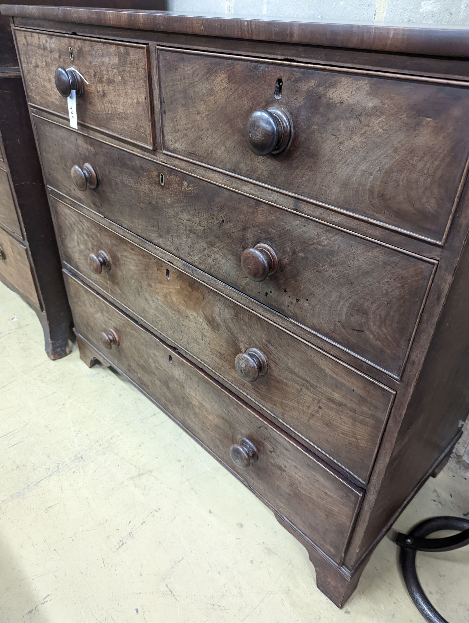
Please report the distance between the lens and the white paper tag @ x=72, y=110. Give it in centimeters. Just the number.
110.9
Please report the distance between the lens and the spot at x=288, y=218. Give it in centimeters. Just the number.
84.1
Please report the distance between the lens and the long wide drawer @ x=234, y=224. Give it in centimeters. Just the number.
92.1
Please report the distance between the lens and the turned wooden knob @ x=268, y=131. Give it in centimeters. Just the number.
75.7
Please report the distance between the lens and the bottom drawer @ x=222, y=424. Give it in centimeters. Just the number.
118.5
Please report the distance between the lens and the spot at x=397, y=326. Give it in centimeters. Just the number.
77.8
